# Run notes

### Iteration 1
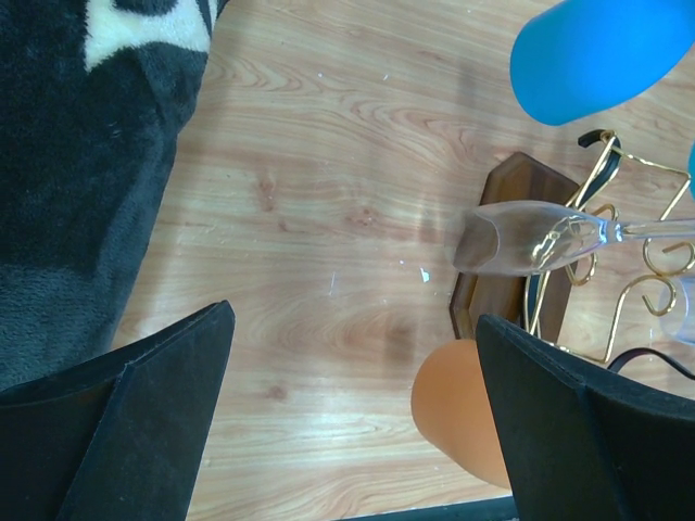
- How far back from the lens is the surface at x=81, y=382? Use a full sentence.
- The range from the camera to the surface at x=81, y=382 is 7.8cm.
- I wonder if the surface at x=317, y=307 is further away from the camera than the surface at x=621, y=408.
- yes
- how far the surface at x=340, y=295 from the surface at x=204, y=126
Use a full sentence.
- Between the surface at x=340, y=295 and the surface at x=204, y=126, the distance is 18.1cm.
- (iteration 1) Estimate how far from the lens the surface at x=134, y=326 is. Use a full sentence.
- The surface at x=134, y=326 has a depth from the camera of 32.2cm.
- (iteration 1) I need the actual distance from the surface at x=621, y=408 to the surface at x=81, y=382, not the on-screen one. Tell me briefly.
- Straight-line distance, the surface at x=621, y=408 to the surface at x=81, y=382: 9.5cm.

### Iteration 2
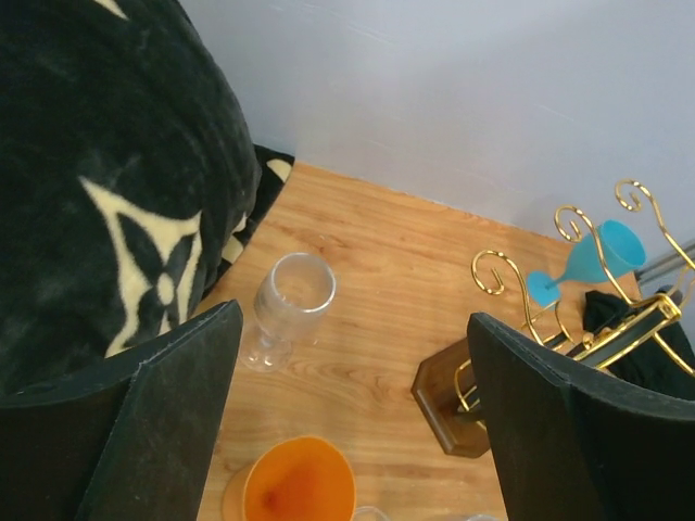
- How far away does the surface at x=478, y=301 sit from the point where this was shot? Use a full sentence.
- From the viewpoint of this photo, the surface at x=478, y=301 is 68.4cm away.
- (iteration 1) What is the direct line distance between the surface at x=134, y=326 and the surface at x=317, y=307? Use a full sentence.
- Between the surface at x=134, y=326 and the surface at x=317, y=307, the distance is 14.6cm.
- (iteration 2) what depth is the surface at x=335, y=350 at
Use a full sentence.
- Seen from the camera, the surface at x=335, y=350 lies at a depth of 54.9cm.
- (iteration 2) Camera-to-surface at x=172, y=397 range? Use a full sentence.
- Along the camera's viewing axis, the surface at x=172, y=397 is 9.5cm out.
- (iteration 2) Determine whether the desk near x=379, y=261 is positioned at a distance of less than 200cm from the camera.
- yes
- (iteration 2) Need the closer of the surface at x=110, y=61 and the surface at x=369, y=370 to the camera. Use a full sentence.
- Of the surface at x=110, y=61 and the surface at x=369, y=370, the camera is closer to the surface at x=110, y=61.
